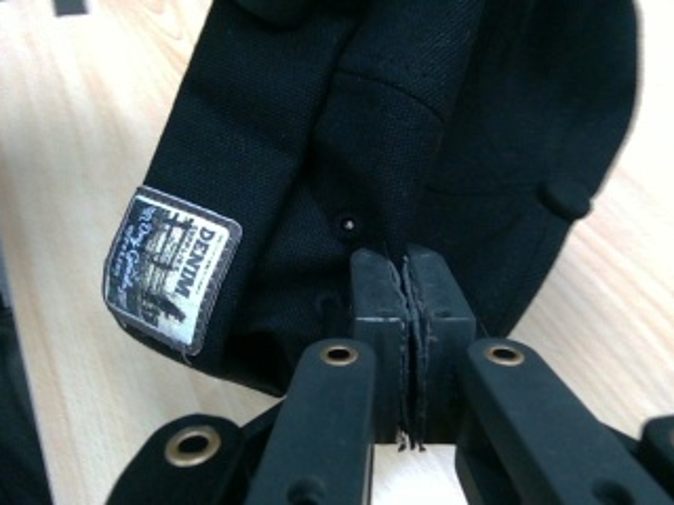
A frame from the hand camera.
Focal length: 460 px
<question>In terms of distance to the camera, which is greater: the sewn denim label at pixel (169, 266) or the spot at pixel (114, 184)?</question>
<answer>spot at pixel (114, 184)</answer>
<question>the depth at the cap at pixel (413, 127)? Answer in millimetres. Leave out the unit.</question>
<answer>90</answer>
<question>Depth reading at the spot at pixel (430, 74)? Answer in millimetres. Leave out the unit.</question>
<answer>88</answer>
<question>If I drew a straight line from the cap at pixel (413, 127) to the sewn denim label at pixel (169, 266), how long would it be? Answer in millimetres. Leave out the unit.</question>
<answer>68</answer>
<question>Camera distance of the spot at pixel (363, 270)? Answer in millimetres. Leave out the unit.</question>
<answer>94</answer>
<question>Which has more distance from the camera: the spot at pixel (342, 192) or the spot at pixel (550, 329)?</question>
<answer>spot at pixel (550, 329)</answer>
